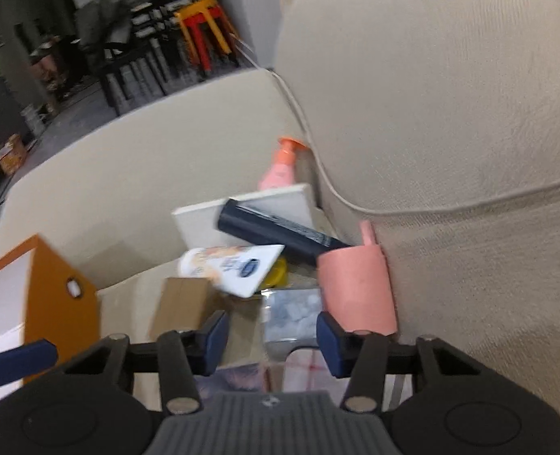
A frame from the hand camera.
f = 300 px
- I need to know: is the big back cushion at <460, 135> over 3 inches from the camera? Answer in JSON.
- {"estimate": true}
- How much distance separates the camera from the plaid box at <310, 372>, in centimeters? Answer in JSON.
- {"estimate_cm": 19.0}
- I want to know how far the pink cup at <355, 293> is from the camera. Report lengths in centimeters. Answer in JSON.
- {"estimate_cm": 21.4}
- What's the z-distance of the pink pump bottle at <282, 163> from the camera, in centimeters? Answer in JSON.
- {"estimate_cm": 35.5}
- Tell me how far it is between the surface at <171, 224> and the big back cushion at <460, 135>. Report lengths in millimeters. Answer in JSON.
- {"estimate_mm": 335}
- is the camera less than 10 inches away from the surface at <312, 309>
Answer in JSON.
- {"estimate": true}
